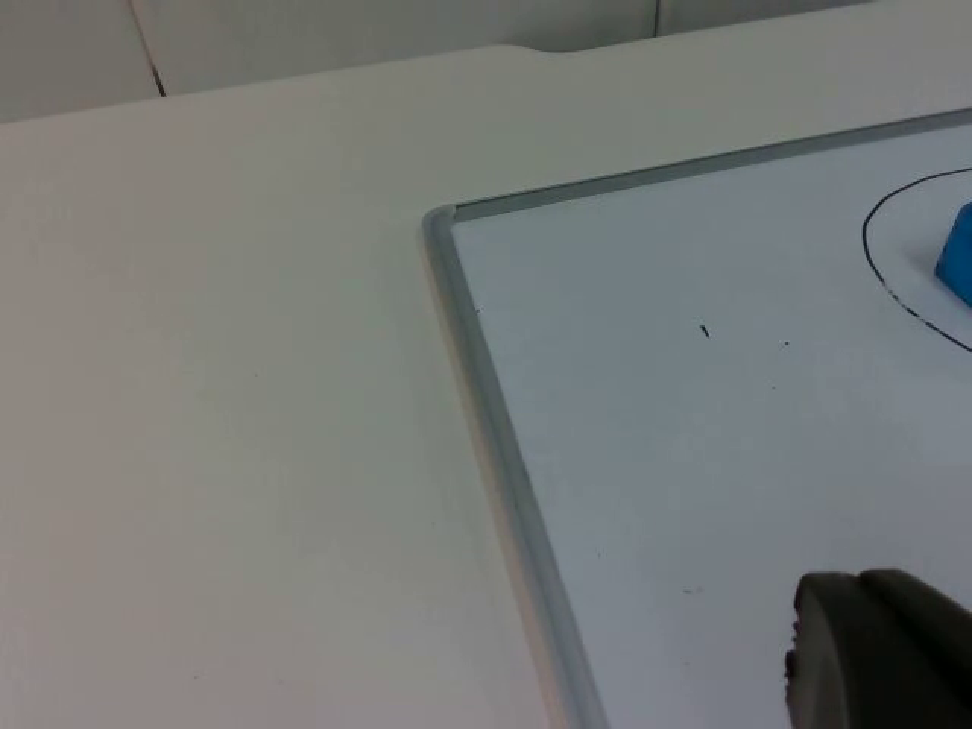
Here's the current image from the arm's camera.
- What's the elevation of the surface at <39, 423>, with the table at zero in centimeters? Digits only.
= 0.0
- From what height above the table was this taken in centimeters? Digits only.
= 38.4
